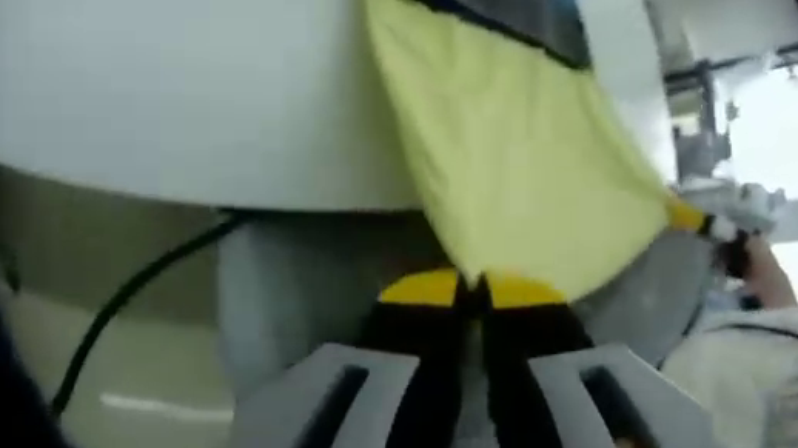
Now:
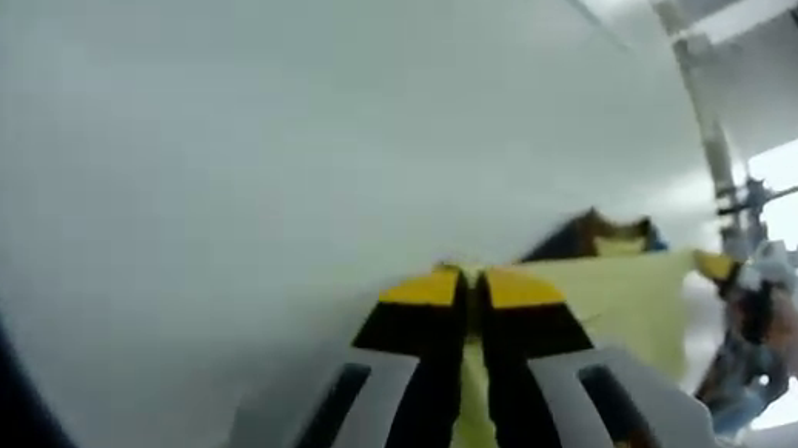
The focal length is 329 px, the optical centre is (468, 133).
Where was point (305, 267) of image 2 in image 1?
out of view
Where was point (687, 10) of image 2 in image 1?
out of view
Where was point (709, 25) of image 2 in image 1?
out of view
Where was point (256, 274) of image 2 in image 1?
out of view
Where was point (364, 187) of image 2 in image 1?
out of view
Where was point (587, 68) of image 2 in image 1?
out of view
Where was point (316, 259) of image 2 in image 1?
out of view
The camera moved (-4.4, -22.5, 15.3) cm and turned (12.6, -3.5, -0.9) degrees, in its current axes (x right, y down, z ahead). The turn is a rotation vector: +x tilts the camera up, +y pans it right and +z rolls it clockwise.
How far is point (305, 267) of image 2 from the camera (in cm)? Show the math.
Match in image 1: out of view, so can't triangulate
Estimated depth ≈ 10.5 cm
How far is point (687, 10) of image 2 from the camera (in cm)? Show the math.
Match in image 1: out of view, so can't triangulate
Estimated depth ≈ 335.4 cm
